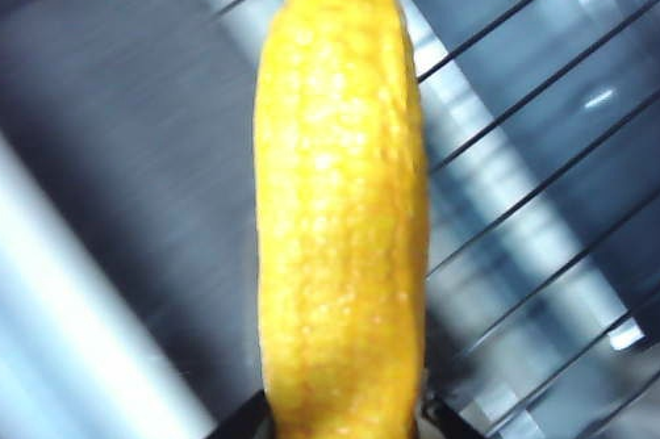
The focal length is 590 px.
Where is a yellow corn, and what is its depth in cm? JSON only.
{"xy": [341, 166], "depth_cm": 10.5}
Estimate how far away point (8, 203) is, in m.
0.223
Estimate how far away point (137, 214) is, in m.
0.231
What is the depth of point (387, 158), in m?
0.106
